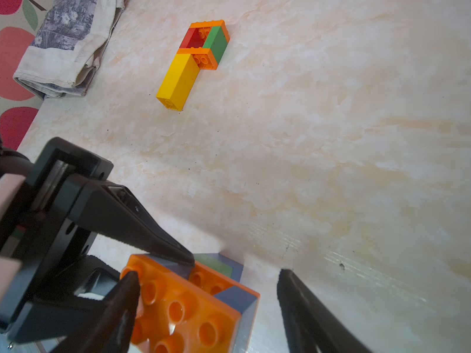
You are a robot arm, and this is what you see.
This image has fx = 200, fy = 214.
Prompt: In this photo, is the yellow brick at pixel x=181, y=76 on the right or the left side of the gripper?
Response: left

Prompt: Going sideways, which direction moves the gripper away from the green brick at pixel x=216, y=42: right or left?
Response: left

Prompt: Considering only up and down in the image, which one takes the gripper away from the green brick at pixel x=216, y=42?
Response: down

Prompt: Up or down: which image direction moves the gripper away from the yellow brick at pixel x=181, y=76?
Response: down

